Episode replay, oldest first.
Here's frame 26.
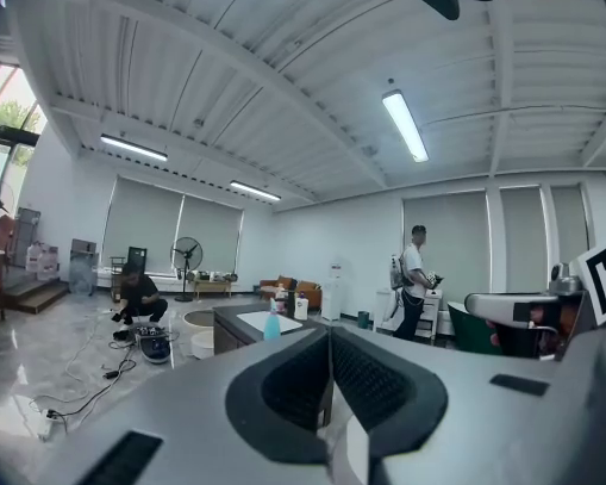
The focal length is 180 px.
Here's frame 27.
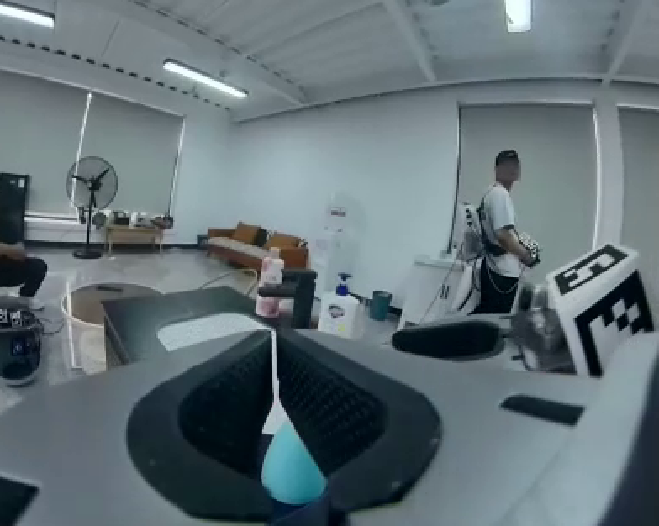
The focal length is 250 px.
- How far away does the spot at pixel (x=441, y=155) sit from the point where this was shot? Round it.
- 2.6 m
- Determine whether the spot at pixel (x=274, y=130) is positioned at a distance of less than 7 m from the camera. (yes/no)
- yes
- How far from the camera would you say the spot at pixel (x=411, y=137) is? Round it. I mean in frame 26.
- 1.5 m
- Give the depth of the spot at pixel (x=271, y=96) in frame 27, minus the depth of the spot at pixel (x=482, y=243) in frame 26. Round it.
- 1.3 m
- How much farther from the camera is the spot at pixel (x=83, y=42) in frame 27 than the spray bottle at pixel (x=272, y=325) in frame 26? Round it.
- 0.6 m
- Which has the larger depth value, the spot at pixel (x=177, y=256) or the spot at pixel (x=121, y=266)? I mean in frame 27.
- the spot at pixel (x=177, y=256)
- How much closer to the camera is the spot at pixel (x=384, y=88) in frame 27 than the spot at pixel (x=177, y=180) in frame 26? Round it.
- 1.3 m
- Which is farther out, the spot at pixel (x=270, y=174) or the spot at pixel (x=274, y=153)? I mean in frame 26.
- the spot at pixel (x=270, y=174)
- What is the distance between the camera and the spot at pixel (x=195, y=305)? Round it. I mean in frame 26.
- 3.4 m
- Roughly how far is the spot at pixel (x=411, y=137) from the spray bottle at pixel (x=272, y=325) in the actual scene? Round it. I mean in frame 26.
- 2.1 m
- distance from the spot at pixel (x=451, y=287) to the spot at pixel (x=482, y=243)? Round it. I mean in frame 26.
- 0.9 m
